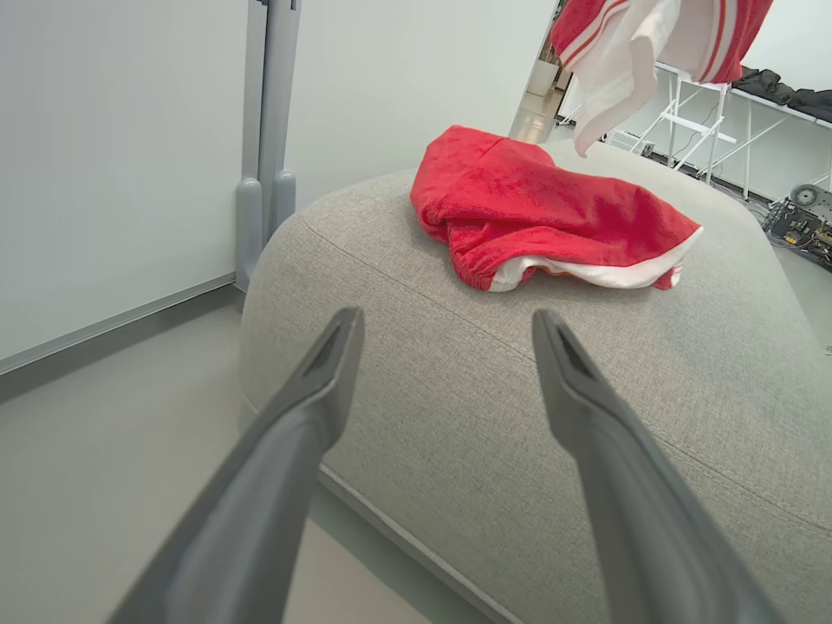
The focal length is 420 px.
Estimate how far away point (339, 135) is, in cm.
72.9
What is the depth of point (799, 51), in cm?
244.2
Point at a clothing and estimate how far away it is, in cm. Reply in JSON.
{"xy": [524, 217], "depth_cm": 31.3}
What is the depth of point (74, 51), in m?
0.369
